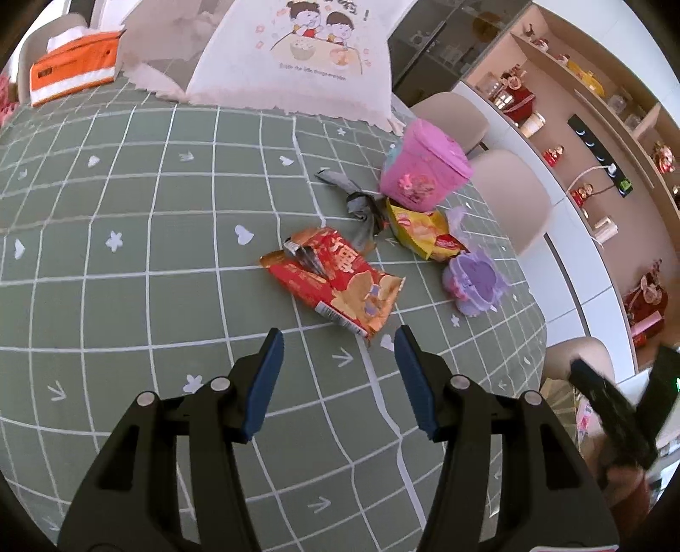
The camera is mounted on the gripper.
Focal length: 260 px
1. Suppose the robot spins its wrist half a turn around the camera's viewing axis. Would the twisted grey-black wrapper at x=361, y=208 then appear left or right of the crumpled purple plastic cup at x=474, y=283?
right
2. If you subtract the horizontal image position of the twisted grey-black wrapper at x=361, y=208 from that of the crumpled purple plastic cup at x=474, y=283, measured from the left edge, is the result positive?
yes
